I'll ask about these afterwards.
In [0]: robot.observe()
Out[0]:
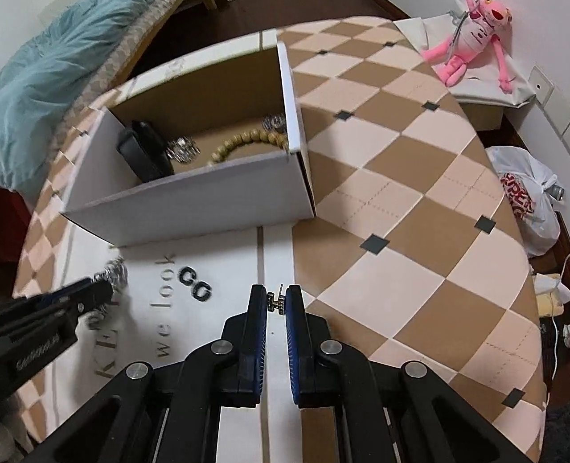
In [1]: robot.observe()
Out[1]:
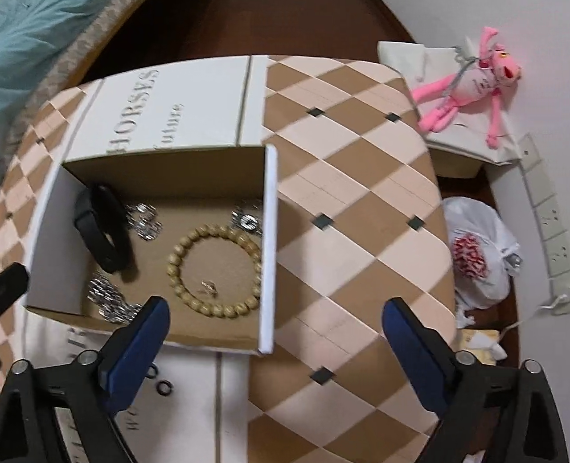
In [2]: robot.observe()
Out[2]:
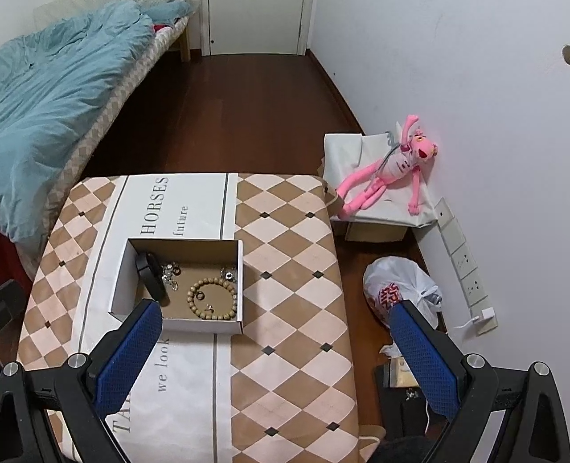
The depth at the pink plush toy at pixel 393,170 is 87.7cm.
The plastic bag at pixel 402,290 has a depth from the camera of 73.2cm.
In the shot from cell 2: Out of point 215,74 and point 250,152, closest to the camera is point 250,152.
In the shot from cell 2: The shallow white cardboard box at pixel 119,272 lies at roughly 33.4cm from the camera.
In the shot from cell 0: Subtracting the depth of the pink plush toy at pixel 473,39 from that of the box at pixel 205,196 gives -31.3cm.
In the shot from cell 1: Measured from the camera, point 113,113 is 27.1cm away.
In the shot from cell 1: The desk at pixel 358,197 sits 23.0cm from the camera.
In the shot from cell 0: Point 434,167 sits 18.2cm from the camera.
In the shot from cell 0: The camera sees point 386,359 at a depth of 14.0cm.
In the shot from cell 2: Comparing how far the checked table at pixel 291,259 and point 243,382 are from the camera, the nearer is point 243,382.
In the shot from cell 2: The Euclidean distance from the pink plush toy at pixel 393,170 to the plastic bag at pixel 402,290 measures 40.7cm.
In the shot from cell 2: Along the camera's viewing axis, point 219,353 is 35.6cm out.
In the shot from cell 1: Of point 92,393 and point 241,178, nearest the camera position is point 92,393.
